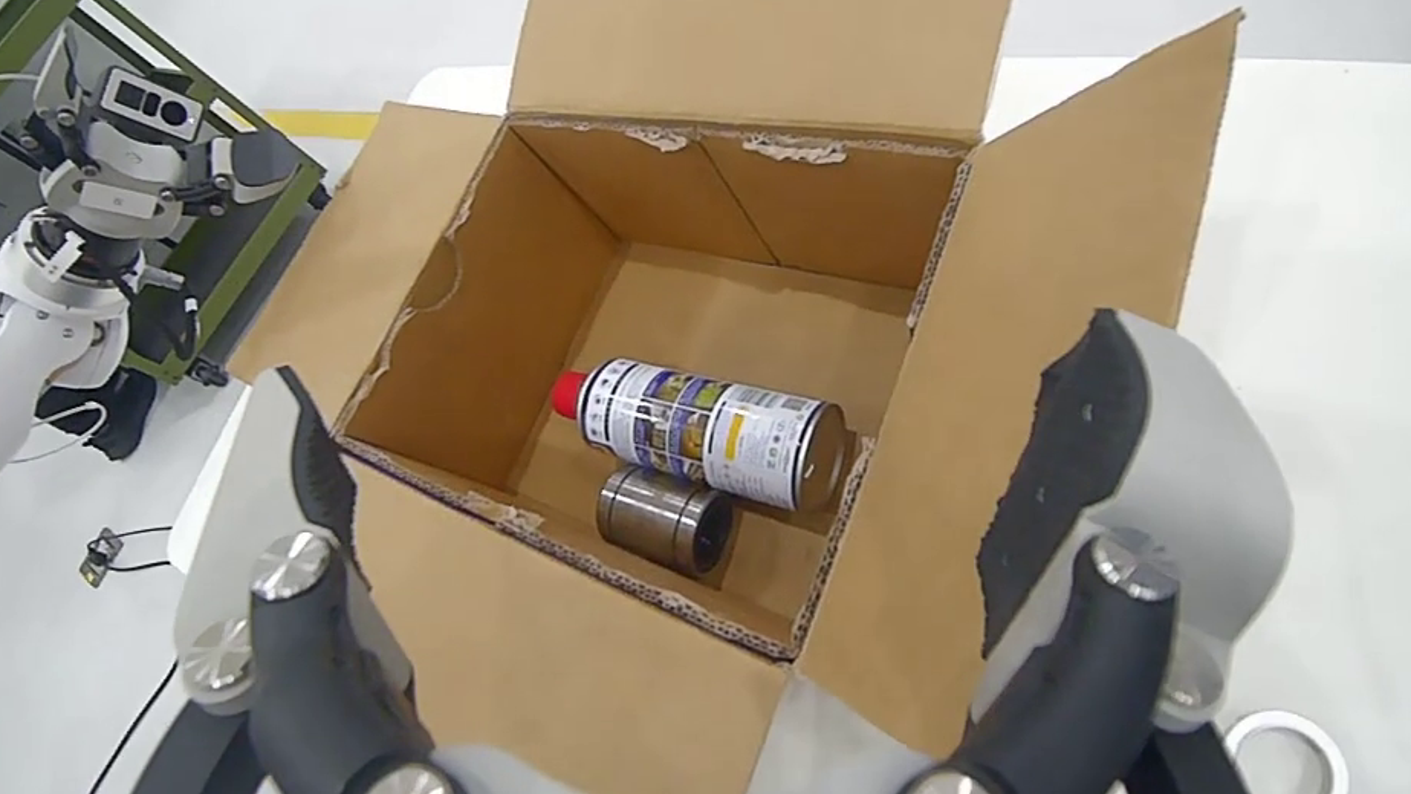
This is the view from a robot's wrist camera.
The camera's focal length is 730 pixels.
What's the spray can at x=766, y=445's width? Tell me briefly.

6.1 centimeters wide.

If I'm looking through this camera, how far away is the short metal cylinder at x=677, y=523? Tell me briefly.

Roughly 42.1 centimeters.

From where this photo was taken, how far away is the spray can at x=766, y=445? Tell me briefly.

The spray can at x=766, y=445 sits about 39.9 centimeters away.

